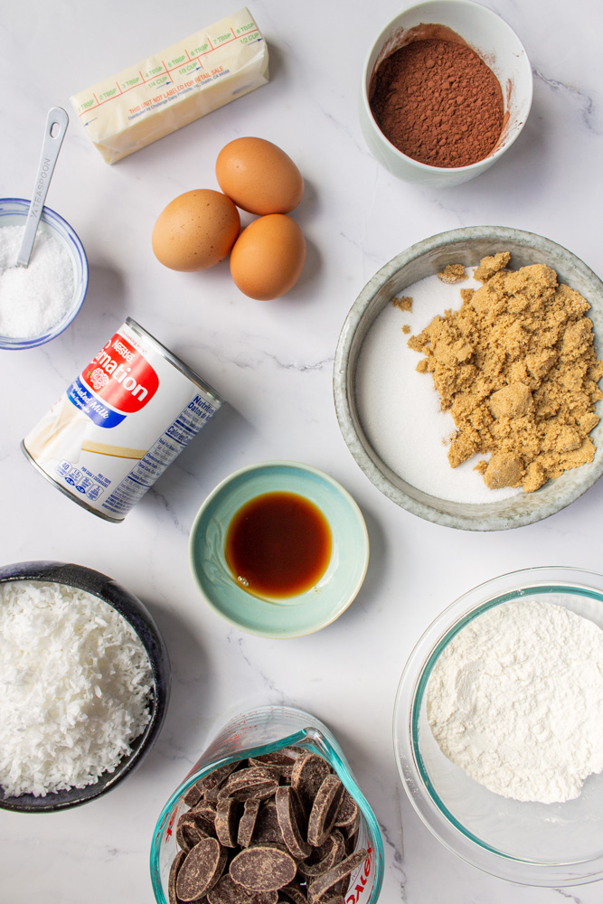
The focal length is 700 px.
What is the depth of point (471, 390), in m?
0.419
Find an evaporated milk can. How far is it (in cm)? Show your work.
Location: (120, 424)
Opposite edges: (61, 489), (178, 359)
Size in the image = √((178 - 61)² + (489 - 359)²) = 175 px
Actual size ≈ 9.8 cm
Distance = focal length × actual size / size in the image = 700 × 9.8 / 175 = 39.2 cm
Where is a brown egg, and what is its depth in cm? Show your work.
Location: (195, 230)
Opposite edges: (156, 258), (233, 203)
Size in the image = √((233 - 156)² + (258 - 203)²) = 95 px
Actual size ≈ 5.5 cm
Distance = focal length × actual size / size in the image = 700 × 5.5 / 95 = 40.5 cm
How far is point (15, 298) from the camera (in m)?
0.415
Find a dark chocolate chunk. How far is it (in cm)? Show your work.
Location: (292, 821)
Opposite edges: (283, 785), (301, 859)
Size in the image = √((301 - 283)² + (859 - 785)²) = 76 px
Actual size ≈ 3.9 cm
Distance = focal length × actual size / size in the image = 700 × 3.9 / 76 = 35.9 cm
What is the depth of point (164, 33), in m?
0.437
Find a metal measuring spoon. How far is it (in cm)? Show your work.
Location: (42, 177)
Opposite edges: (21, 266), (61, 107)
Size in the image = √((61 - 21)² + (266 - 107)²) = 164 px
Actual size ≈ 9.5 cm
Distance = focal length × actual size / size in the image = 700 × 9.5 / 164 = 40.5 cm
